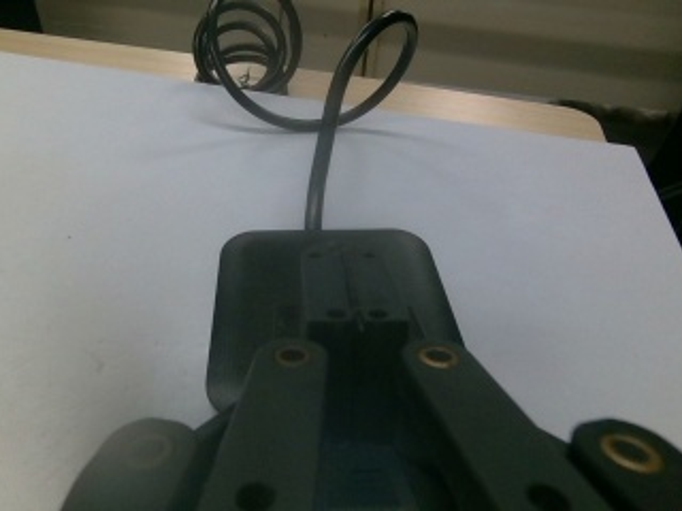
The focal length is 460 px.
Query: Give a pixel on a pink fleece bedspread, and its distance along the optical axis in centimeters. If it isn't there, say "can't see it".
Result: can't see it
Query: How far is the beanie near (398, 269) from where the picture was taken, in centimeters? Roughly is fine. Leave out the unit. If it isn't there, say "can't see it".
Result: can't see it
